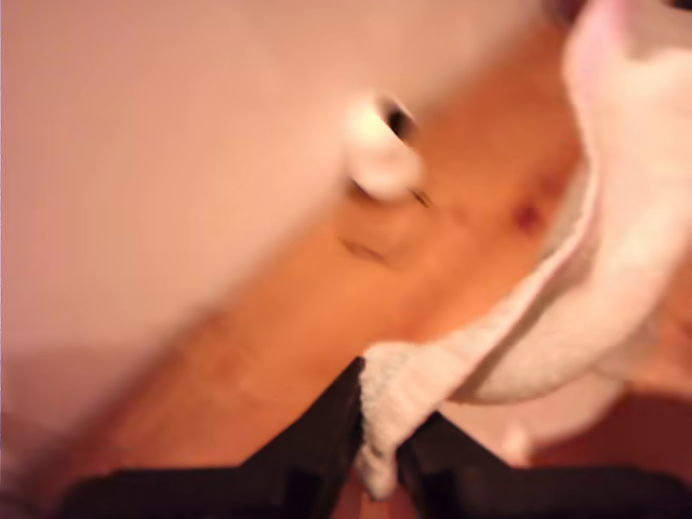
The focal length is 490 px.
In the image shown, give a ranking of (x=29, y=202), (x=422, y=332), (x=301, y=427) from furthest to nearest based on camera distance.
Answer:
(x=422, y=332) → (x=29, y=202) → (x=301, y=427)

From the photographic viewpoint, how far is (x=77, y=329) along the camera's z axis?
1.599ft

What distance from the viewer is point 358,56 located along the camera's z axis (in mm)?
533

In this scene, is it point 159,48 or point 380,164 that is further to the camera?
point 380,164

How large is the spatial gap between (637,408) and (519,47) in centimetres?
53.5

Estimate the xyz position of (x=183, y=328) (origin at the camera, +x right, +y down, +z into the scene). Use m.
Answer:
(-0.204, 0.069, 0.573)

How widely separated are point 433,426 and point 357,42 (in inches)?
20.06

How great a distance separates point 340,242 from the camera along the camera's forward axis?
63.9 cm

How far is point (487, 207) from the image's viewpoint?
591 mm

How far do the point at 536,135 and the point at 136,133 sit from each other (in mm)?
470

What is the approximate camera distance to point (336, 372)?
0.529 metres

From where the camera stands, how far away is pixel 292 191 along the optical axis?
569 millimetres

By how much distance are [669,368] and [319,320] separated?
1.149 feet

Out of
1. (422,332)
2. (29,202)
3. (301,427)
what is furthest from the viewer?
(422,332)

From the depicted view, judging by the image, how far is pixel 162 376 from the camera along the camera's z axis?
1.932 feet

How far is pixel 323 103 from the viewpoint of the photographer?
1.754 ft

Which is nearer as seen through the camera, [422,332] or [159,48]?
[159,48]

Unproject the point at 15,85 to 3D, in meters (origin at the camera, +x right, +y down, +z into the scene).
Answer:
(-0.250, -0.135, 0.358)

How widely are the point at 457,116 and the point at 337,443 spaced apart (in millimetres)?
675

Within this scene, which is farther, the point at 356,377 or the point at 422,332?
the point at 422,332

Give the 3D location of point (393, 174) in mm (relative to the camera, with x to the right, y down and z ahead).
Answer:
(41, -112, 573)

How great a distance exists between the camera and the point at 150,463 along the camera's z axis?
0.543 m

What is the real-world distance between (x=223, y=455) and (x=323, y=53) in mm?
433
